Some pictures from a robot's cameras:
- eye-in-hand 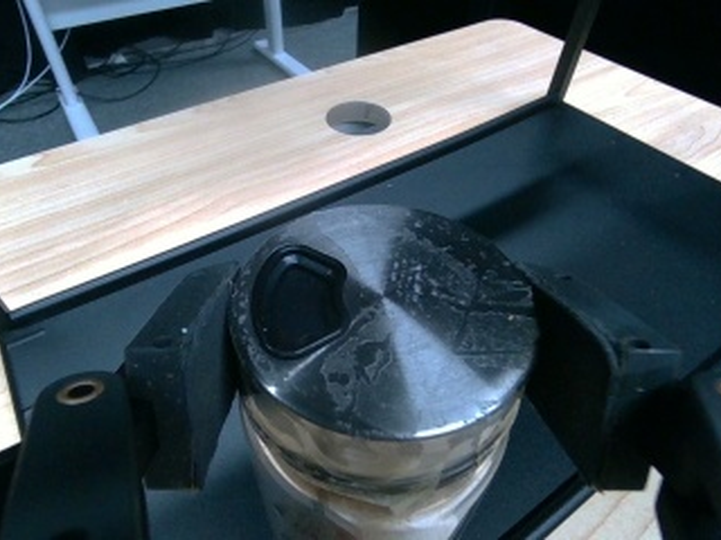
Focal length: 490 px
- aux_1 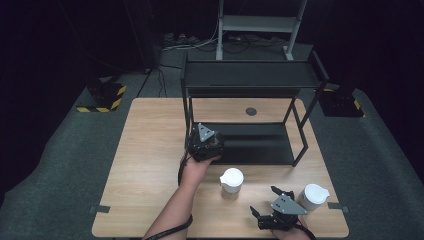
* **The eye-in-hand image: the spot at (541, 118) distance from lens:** 34.9 cm.
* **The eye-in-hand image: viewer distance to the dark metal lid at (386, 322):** 7.8 cm.
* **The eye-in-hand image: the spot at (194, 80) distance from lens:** 171.8 cm.
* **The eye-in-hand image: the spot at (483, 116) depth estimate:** 35.8 cm.
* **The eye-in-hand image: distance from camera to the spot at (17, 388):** 18.2 cm.
